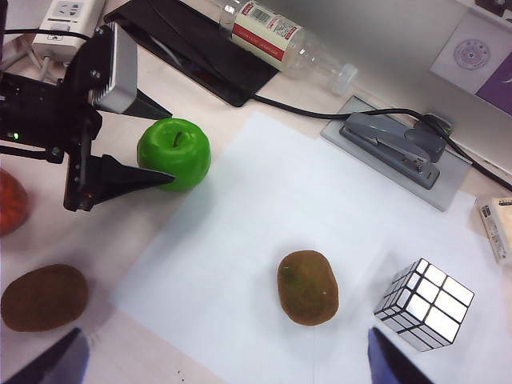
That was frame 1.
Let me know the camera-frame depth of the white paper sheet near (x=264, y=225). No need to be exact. around 423 millimetres
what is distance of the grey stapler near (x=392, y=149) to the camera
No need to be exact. around 469 millimetres
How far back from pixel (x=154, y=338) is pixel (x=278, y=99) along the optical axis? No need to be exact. around 158 millimetres
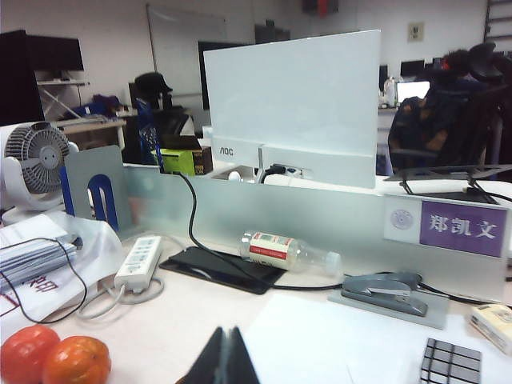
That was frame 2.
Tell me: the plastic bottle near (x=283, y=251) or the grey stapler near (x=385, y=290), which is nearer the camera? the grey stapler
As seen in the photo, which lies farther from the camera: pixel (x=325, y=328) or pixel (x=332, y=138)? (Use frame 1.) pixel (x=332, y=138)
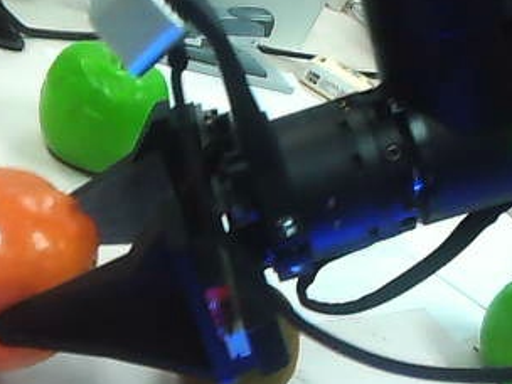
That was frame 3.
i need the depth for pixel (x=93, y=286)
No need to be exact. around 255 millimetres
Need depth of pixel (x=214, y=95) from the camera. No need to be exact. around 677 millimetres
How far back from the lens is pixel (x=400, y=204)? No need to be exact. around 276 millimetres
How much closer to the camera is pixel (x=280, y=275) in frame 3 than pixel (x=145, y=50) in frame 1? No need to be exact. 255 millimetres
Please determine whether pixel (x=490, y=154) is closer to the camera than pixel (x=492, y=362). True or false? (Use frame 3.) true
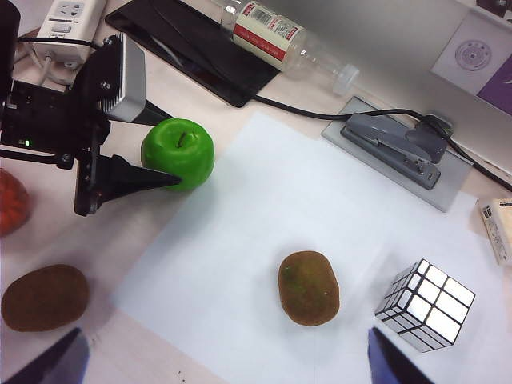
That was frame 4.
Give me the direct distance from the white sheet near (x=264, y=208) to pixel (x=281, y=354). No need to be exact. around 160 millimetres
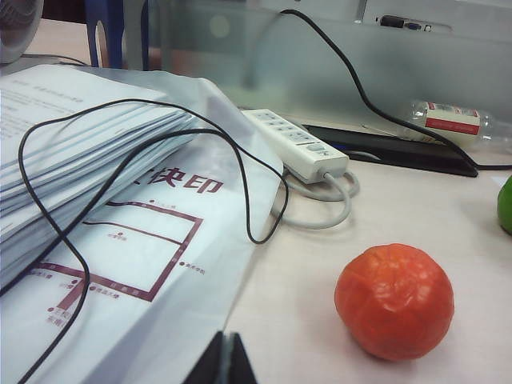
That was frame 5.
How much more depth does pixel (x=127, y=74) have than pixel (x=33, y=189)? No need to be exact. around 220 millimetres
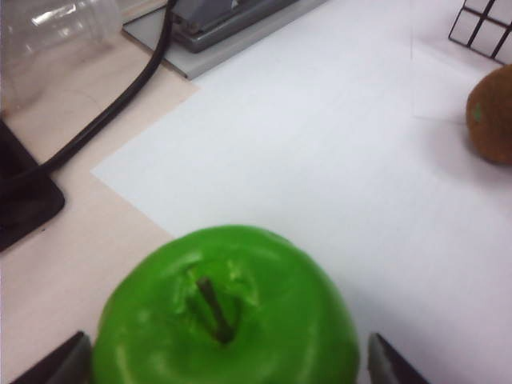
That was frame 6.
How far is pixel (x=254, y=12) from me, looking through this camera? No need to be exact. around 287 millimetres
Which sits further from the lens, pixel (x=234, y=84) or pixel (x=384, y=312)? pixel (x=234, y=84)
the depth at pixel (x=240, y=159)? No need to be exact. around 217 millimetres
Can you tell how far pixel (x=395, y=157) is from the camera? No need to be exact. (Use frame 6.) around 217 millimetres
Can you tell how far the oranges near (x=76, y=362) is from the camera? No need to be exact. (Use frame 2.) around 437 millimetres
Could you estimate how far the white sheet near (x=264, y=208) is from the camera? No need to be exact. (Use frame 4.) around 434 millimetres
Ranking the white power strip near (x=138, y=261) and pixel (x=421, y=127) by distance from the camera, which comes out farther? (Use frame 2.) pixel (x=421, y=127)
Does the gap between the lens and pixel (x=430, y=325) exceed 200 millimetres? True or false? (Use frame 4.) true
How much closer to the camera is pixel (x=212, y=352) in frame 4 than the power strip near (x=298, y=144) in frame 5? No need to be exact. 102 millimetres
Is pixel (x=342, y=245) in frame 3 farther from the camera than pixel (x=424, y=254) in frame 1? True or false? false
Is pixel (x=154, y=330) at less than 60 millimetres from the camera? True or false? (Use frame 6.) false
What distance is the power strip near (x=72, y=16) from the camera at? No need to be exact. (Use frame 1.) around 498 millimetres
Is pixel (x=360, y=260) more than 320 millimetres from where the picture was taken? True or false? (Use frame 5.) false
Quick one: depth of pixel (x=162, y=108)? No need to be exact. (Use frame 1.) around 394 millimetres
